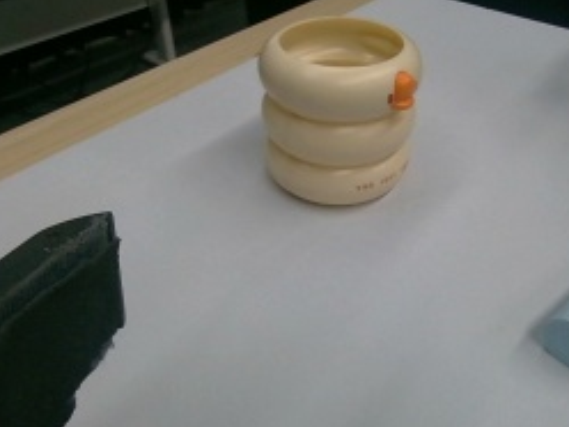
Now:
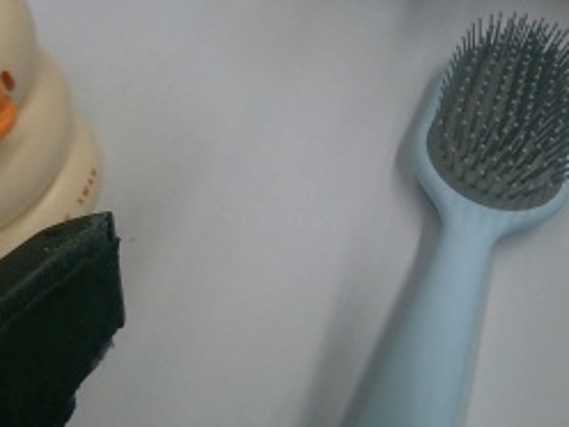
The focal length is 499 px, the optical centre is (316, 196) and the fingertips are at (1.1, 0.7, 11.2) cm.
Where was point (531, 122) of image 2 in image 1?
out of view
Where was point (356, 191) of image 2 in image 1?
[563, 218]
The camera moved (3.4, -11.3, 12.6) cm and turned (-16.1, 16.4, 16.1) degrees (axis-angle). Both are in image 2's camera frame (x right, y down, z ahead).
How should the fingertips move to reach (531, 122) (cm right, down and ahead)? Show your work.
In image 1: out of view, so can't triangulate
Estimated depth ≈ 21.0 cm
Right of the camera = (x - centre x) · depth / focal length = (531 - 316) · 21.0 / 499 = 9.0 cm
Down from the camera = (y - centre y) · depth / focal length = (122 - 196) · 21.0 / 499 = -3.1 cm
From the fingertips = (right, down, depth) - fingertips = (9.0, -3.1, 21.0) - (1.1, 0.7, 11.2) = (7.9, -3.8, 9.8) cm
If I closed now, would that point be between the fingertips? no
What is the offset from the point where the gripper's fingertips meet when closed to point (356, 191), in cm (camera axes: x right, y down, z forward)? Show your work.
In image 1: (563, 218)
Lens distortion: small
Without the rotation = (563, 218) rotated by (16.1, -16.4, -16.1) degrees = (388, 33)
Shift in y = 33 - 191 = -158 px
Pixels from centre = 33 - 196 = -163 px
Depth = (focal length · move down - pixels from centre · move ahead) / shift = (499 · (-11.3) - (-163) · 12.6) / (-158) = (-5638.7 - (-2053.8)) / (-158) = -3584.9 / (-158) = 22.7 cm
Right of the camera = (x - centre x) · depth / focal length = (356 - 316) · 22.7 / 499 = 1.8 cm
Down from the camera = (y - centre y) · depth / focal length = (191 - 196) · 22.7 / 499 = -0.2 cm
From the fingertips = (right, down, depth) - fingertips = (1.8, -0.2, 22.7) - (1.1, 0.7, 11.2) = (0.7, -0.9, 11.5) cm
If I closed now, would that point be between the fingertips? no
